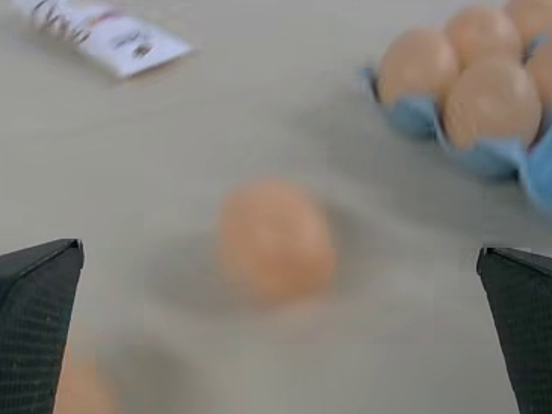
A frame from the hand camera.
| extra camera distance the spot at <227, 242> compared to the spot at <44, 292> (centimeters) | 12.7 |
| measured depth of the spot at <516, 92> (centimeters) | 25.8 |
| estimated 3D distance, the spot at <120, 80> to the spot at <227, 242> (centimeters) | 22.2 |
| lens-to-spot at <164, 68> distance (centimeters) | 40.2 |
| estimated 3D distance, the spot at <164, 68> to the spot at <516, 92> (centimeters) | 23.2 |
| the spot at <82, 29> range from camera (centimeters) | 39.7 |
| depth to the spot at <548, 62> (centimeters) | 28.2 |
